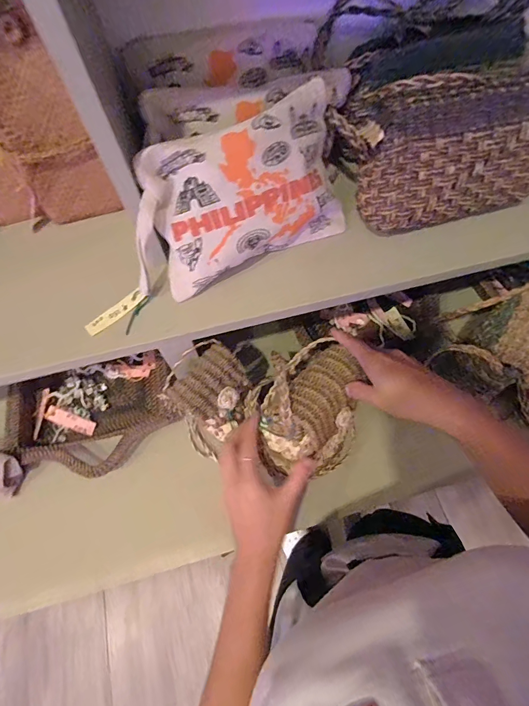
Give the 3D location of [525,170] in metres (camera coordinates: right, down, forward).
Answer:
(0.281, -0.197, 0.396)

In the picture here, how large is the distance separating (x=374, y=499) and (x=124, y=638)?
1245 mm

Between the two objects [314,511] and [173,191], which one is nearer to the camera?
[173,191]

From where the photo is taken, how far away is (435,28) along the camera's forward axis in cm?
39.2

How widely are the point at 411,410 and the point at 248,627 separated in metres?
0.256

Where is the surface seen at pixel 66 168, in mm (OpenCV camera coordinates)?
(-230, -213, 425)

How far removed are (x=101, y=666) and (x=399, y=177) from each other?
1.626 m

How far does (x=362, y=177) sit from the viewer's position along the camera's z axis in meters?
0.389

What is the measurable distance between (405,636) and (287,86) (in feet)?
1.537

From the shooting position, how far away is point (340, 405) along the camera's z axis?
42.6cm

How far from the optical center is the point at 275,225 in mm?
382

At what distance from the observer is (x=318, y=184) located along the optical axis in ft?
1.313

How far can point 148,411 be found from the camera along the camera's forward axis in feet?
1.809

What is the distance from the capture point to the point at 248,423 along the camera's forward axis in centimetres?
41.3

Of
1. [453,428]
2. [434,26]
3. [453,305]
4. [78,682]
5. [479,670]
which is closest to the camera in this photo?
[479,670]

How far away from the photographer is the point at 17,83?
0.367 metres

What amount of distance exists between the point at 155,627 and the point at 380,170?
4.991ft

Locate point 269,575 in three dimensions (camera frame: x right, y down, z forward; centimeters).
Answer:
(0.5, 22.1, 36.3)

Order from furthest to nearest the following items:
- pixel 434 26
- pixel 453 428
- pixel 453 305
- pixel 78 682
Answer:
pixel 78 682 → pixel 453 305 → pixel 434 26 → pixel 453 428

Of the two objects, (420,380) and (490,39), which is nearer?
(420,380)

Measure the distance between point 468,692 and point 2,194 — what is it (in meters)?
0.611

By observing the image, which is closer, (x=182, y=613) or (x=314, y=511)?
(x=314, y=511)

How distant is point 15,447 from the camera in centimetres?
50.5
